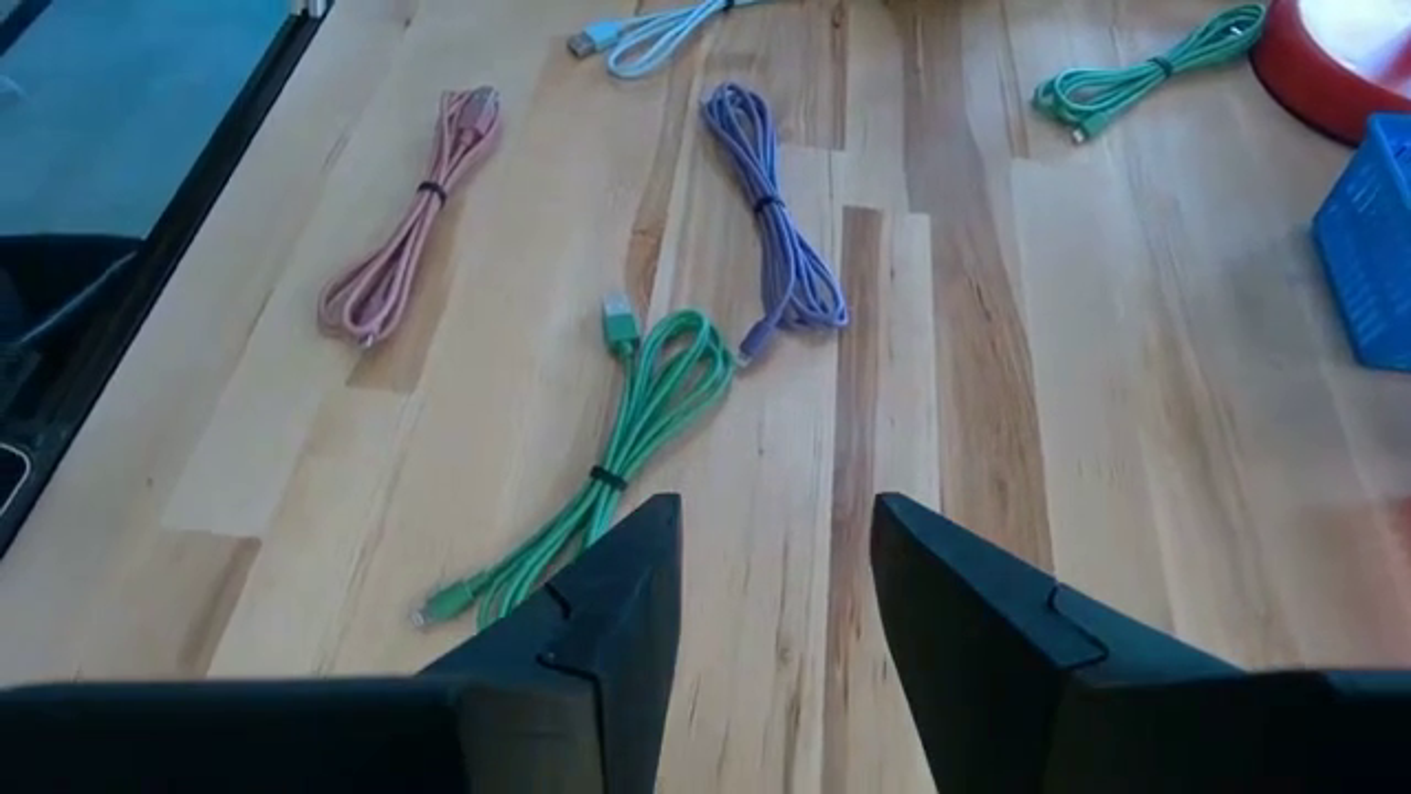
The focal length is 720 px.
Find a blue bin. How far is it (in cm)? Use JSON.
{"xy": [1363, 217], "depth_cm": 32.5}
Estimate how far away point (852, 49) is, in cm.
42.5
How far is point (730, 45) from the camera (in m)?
0.425
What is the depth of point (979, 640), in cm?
7.2
